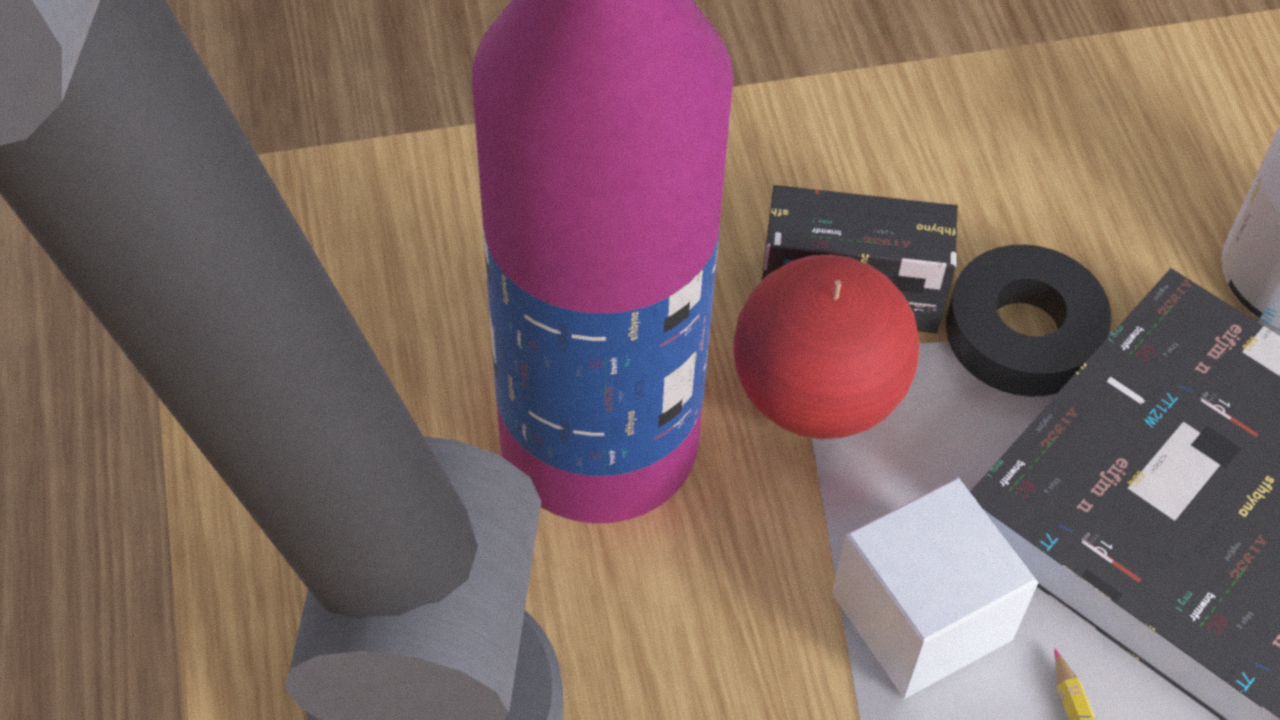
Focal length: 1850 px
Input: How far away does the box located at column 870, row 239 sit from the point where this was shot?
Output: roughly 32.0 inches
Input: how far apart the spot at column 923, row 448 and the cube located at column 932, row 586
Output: roughly 4.3 inches
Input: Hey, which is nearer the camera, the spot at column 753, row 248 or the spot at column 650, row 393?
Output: the spot at column 650, row 393
